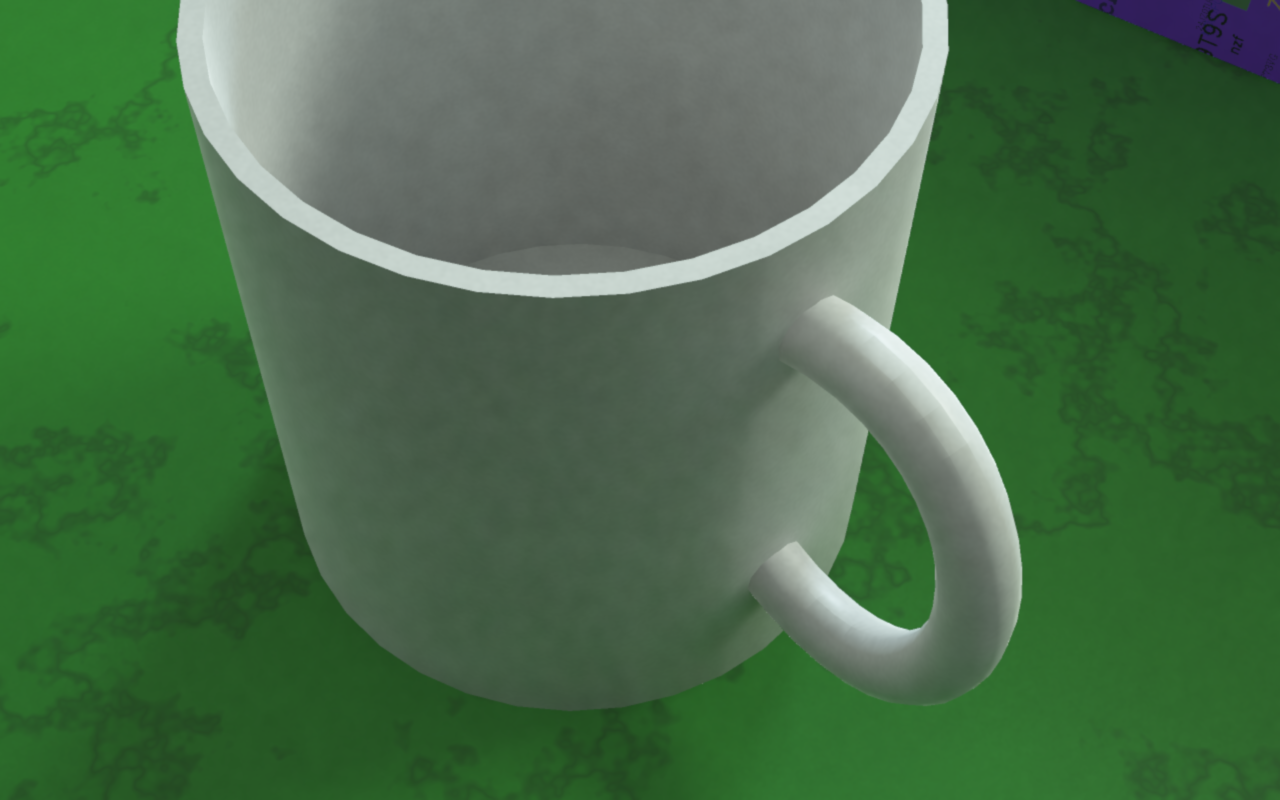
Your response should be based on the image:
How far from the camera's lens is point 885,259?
0.692ft

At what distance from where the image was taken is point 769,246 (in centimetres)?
18.7

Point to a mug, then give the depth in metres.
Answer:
[599, 404], 0.199 metres

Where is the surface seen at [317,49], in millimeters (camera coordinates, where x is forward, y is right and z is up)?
(246, -45, 49)

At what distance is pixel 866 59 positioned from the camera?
237mm

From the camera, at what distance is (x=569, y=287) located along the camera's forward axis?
18.3 cm

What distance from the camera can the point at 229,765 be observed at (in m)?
0.26

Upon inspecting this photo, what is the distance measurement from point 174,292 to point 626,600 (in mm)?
117

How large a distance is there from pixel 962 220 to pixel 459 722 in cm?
13.2

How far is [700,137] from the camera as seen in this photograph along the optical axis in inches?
11.10

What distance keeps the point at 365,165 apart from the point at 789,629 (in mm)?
98

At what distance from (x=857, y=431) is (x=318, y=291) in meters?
0.08

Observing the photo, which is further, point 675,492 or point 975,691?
point 975,691

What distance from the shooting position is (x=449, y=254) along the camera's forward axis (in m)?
0.30

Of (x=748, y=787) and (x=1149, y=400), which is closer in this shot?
(x=748, y=787)

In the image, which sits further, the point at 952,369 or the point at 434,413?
the point at 952,369

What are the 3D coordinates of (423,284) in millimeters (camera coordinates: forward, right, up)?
(184, -23, 12)

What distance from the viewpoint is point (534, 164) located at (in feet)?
0.96
